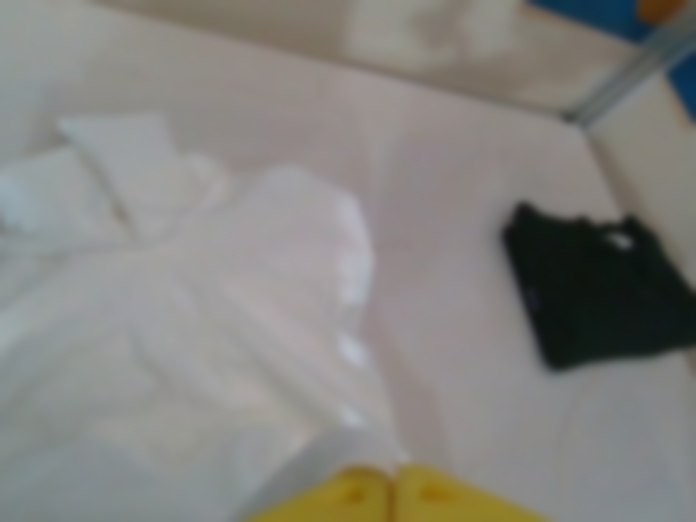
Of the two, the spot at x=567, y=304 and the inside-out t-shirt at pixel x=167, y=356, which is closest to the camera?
inside-out t-shirt at pixel x=167, y=356
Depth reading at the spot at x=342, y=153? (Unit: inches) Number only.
22.2
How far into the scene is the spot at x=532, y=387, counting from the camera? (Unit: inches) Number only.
21.3
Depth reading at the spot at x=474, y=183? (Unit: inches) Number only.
25.5
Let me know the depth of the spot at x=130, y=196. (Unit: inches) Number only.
15.3
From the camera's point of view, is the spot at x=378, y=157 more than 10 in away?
yes
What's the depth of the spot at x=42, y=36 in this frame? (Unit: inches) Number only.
18.1
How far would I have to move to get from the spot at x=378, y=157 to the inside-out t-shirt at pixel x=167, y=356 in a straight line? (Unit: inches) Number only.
12.3
